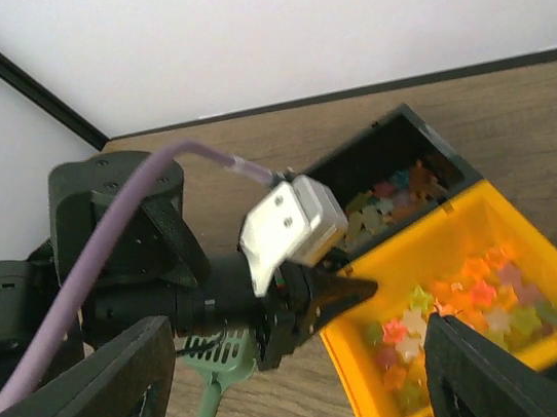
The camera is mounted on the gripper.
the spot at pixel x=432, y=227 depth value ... 0.30 meters
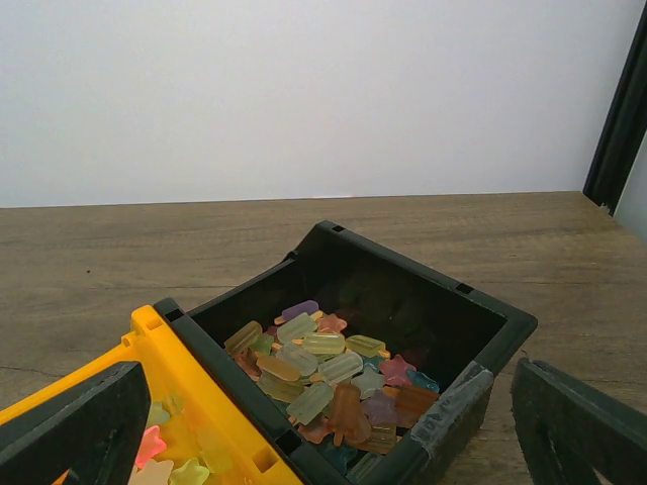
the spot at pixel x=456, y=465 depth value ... 0.20 meters
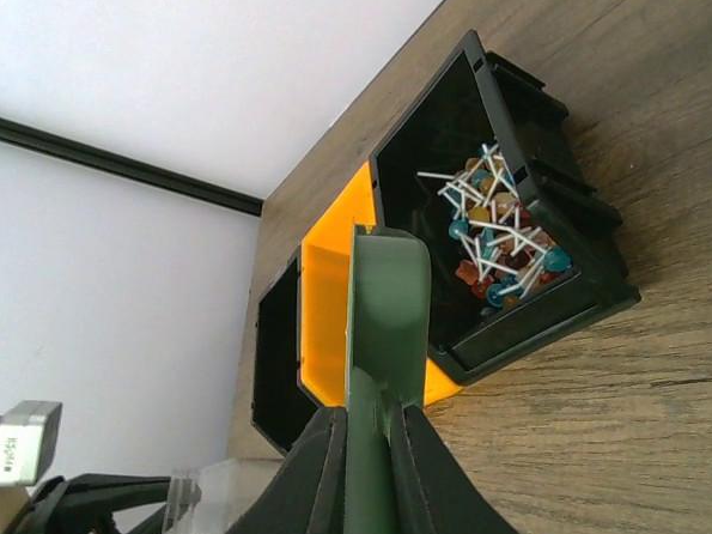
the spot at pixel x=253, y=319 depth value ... 0.80 meters
